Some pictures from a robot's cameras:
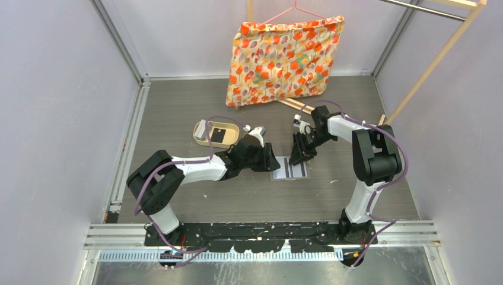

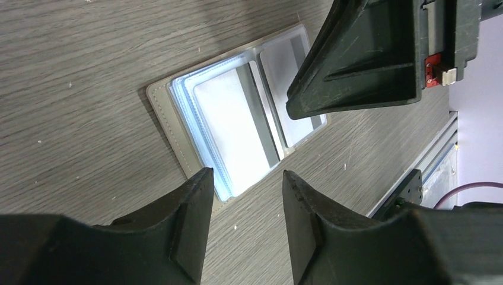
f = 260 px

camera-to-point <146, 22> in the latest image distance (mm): 153
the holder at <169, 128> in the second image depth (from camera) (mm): 163
